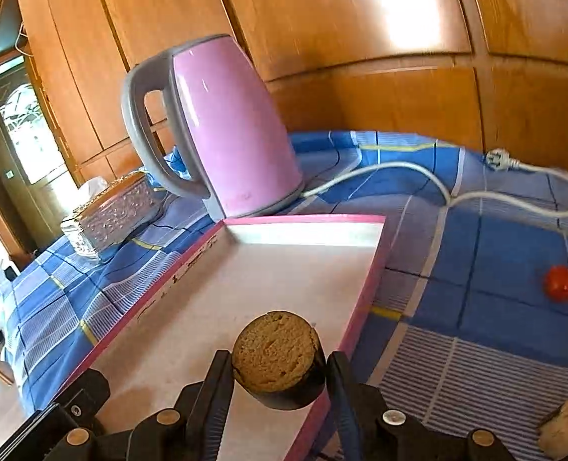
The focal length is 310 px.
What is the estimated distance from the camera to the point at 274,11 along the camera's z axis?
426 mm

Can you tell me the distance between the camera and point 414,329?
186mm

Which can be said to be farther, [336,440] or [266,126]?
[266,126]

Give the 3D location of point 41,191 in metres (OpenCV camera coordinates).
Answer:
(-3.133, -0.649, 3.095)

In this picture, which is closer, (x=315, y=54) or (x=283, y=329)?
(x=283, y=329)

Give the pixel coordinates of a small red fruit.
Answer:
[561,284]

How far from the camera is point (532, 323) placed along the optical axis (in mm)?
157

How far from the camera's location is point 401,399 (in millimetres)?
145

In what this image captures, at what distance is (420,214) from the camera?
280mm

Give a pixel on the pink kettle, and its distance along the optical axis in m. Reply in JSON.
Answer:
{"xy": [230, 126], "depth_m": 0.341}

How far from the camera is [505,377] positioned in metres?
0.133

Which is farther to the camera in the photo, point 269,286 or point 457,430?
point 269,286

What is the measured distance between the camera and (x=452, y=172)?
0.356m

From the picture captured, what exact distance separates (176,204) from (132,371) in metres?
0.386

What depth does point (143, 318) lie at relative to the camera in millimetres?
250

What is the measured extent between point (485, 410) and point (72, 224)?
0.569m

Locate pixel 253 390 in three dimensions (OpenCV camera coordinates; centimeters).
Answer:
(-1.1, 5.7, 9.9)

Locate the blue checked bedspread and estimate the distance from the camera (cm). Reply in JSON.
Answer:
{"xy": [485, 252], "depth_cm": 22.4}

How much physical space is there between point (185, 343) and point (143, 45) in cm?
71.7

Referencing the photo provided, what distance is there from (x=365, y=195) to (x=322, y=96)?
8.91 inches
